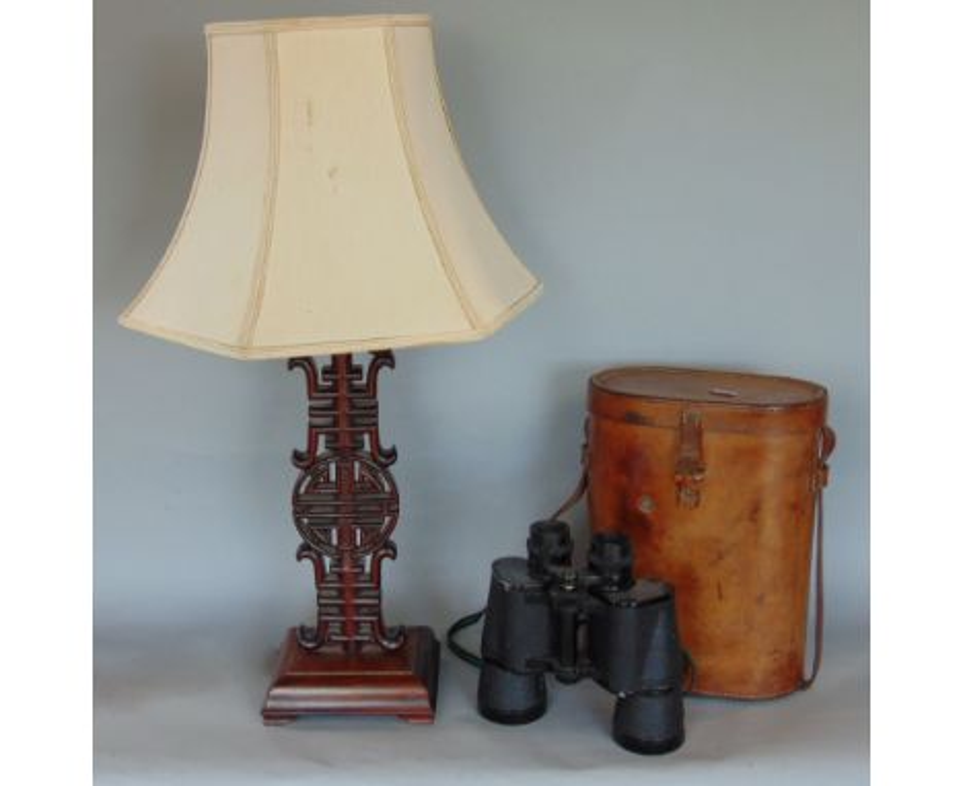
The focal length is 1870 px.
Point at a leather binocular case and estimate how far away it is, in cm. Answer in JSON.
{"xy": [717, 511], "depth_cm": 155.4}
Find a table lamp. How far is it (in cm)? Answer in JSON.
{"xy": [336, 280], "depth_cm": 140.1}
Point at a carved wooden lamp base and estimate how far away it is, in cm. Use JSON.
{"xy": [348, 562], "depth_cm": 156.2}
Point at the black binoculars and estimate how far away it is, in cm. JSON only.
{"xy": [583, 636], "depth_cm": 154.1}
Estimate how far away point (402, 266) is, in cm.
141.0
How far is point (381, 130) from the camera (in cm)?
141.6
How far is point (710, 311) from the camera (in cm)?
172.9
